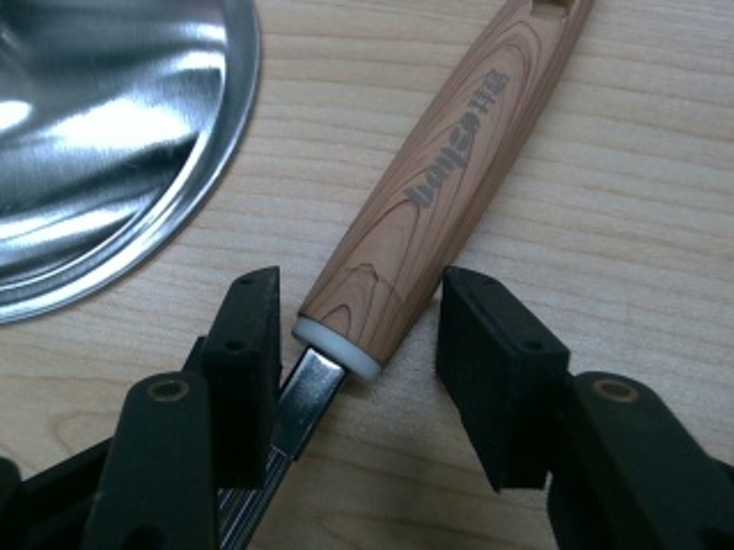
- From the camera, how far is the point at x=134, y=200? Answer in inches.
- 4.8 in.
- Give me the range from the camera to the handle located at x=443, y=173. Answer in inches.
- 4.2 in.
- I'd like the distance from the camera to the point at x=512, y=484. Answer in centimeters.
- 7.5 cm.
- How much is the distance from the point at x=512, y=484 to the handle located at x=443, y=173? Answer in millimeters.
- 62 mm.
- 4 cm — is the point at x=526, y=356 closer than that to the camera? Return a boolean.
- False
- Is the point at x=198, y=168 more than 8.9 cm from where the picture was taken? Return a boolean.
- True
